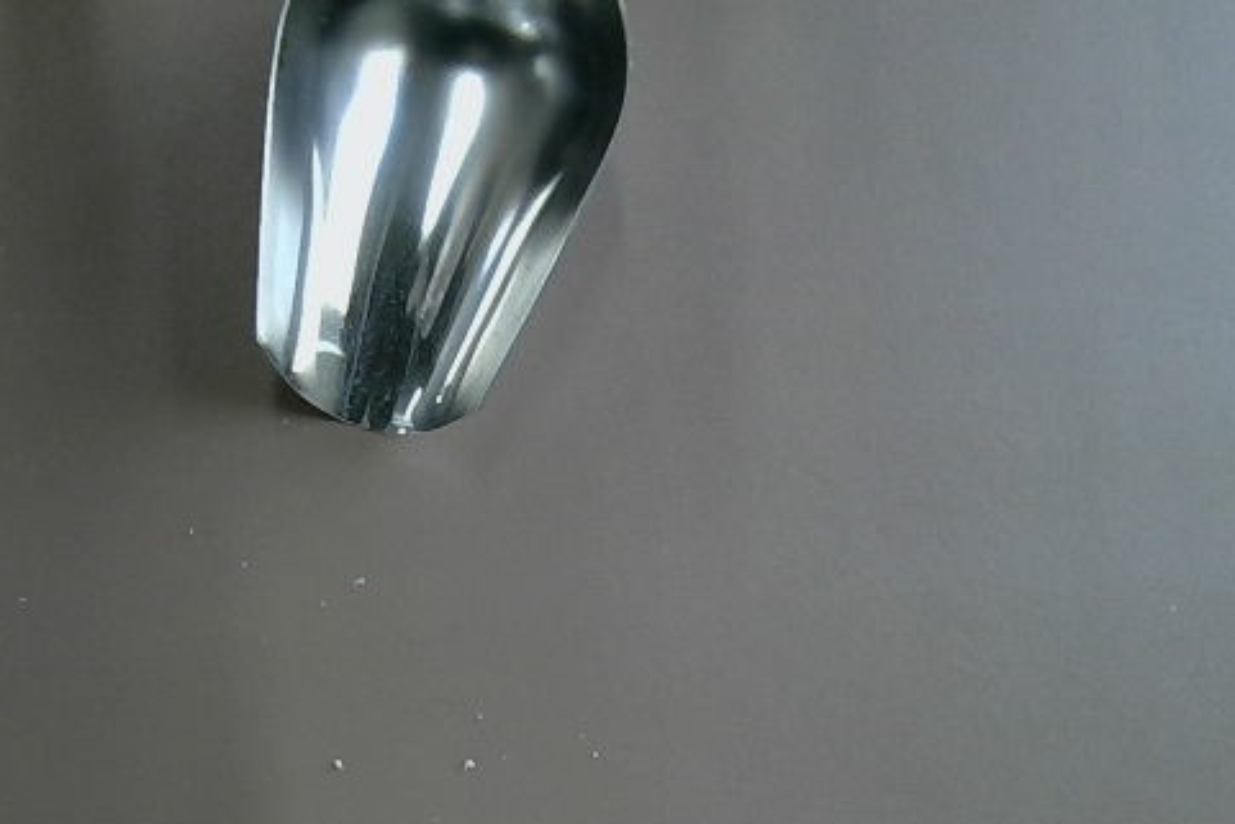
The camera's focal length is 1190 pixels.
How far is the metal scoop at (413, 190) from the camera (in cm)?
33.7
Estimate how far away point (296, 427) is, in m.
0.361
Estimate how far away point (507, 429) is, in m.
0.363
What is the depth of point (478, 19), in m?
0.336
